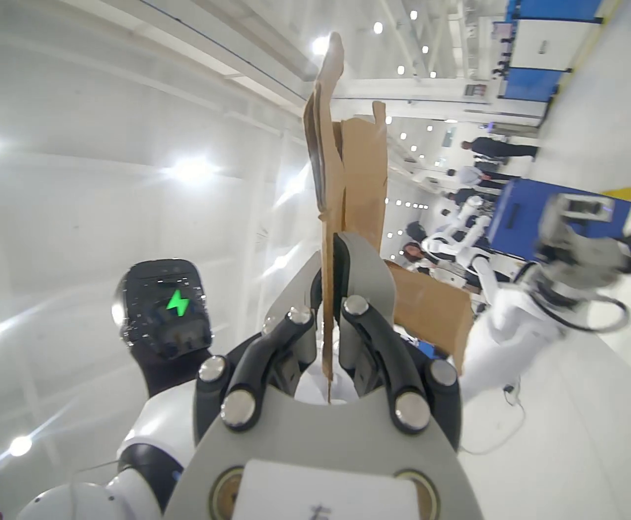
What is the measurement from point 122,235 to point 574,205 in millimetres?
3674

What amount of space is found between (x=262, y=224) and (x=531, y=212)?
3872 mm

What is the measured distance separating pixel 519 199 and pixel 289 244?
4.201m

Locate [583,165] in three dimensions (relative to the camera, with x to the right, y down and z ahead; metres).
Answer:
(2.894, -0.910, 2.484)

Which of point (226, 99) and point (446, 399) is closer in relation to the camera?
point (446, 399)

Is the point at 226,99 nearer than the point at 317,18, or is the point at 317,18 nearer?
the point at 226,99

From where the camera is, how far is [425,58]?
5.559 metres

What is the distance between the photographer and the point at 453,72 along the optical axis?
18.777 feet

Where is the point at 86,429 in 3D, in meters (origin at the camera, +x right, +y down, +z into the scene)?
(-3.181, 2.429, 2.681)

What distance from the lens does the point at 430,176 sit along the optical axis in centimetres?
722.2

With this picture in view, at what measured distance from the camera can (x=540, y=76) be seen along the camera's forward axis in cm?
390.3

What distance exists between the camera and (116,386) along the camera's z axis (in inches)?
115.04

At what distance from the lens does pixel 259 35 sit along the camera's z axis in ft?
11.231

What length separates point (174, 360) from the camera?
1.363 ft

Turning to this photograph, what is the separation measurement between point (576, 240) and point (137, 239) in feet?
12.115

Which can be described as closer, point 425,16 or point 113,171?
point 113,171

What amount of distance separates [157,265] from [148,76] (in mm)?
3533

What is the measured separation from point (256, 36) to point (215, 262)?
3.545 meters

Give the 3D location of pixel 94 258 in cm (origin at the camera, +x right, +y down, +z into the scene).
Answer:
(-265.9, 14.1, 252.1)

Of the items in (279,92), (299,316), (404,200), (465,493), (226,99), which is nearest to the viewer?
(465,493)

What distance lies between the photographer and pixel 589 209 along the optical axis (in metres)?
0.293

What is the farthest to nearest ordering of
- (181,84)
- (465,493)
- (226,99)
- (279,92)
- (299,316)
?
(279,92) > (226,99) > (181,84) > (299,316) > (465,493)

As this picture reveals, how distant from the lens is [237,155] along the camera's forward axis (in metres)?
3.688
